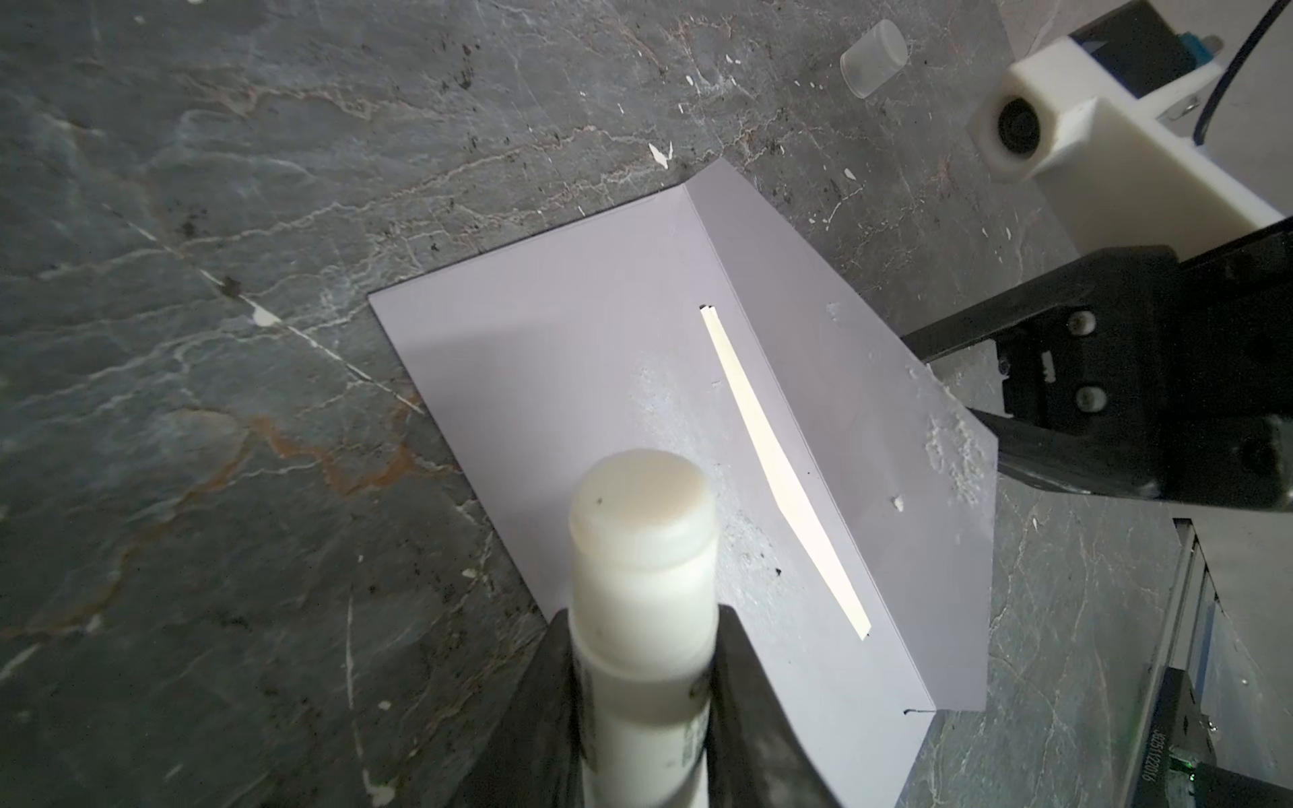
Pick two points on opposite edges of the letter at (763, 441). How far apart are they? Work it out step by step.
Real size ≈ 12.8 cm
Opposite edges: (703, 319), (861, 640)
Size in pixels = √((861 - 703)² + (640 - 319)²) = 358 px
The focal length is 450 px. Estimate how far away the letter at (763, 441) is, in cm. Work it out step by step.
Distance = focal length · real size / size in pixels = 450 · 12.8 / 358 = 16.1 cm
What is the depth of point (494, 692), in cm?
10.4
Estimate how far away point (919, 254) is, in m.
0.261
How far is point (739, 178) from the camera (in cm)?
18.7
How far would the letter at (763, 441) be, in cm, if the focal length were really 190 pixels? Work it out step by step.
Distance = focal length · real size / size in pixels = 190 · 12.8 / 358 = 6.8 cm
